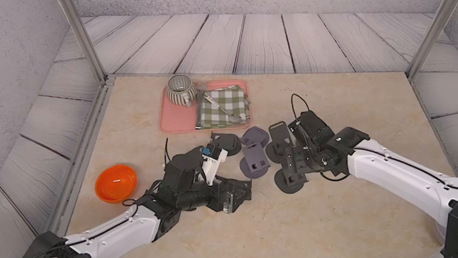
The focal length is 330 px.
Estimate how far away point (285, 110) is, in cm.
113.9
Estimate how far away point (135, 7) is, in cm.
106.3
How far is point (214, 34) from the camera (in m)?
1.14
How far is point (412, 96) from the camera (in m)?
1.18
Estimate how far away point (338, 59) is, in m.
1.23
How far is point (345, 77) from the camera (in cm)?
124.4
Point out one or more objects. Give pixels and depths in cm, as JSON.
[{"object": "white handled spoon", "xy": [236, 119], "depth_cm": 107.8}, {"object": "green checkered cloth", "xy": [233, 100], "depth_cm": 114.4}]
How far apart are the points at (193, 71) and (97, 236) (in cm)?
83.6
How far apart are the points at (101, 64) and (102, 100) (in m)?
0.14
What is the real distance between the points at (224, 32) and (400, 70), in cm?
69.1
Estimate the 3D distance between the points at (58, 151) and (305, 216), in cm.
74.7
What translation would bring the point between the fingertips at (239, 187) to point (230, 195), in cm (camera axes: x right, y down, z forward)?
-2.1, -0.9, -10.0
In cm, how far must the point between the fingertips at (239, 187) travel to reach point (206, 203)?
11.5
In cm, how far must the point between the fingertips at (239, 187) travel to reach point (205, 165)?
12.3
